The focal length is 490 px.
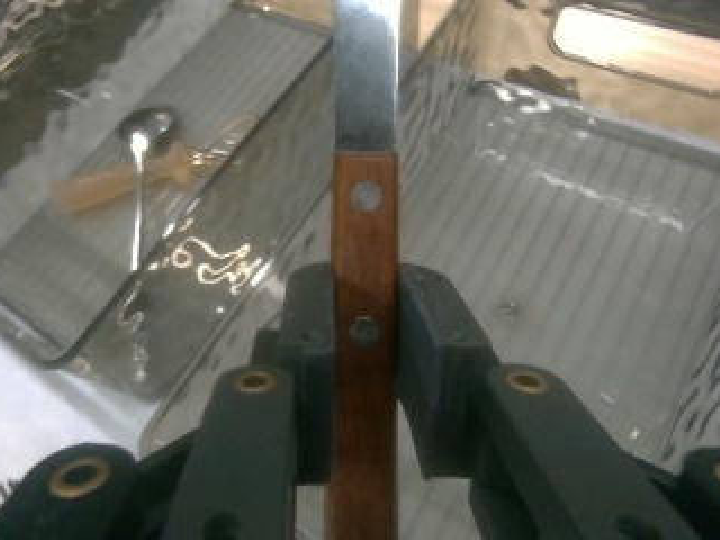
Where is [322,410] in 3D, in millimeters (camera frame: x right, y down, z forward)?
(-5, 20, 70)

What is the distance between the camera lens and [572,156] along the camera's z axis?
0.879 feet

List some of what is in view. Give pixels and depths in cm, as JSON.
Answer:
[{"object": "spoon", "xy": [140, 169], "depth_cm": 27.3}, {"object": "knife", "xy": [363, 237], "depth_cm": 8.6}]

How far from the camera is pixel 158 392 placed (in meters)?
0.22

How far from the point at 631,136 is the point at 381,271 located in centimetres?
24.1

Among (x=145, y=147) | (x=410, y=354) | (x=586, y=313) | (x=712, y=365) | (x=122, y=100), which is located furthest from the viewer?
(x=122, y=100)

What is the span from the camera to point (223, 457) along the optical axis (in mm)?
52

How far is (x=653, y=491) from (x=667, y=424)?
187 millimetres

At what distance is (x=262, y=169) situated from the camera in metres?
0.21

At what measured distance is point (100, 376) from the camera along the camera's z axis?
18.0 centimetres

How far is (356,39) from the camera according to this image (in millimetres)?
89

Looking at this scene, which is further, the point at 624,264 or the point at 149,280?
the point at 624,264

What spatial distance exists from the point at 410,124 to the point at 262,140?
0.07m

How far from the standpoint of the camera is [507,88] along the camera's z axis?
0.29 metres

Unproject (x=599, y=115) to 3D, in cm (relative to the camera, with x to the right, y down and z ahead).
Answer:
(13.0, -8.4, 27.7)

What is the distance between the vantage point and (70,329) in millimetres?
248

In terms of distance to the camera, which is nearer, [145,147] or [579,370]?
[579,370]

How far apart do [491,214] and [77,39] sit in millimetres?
247
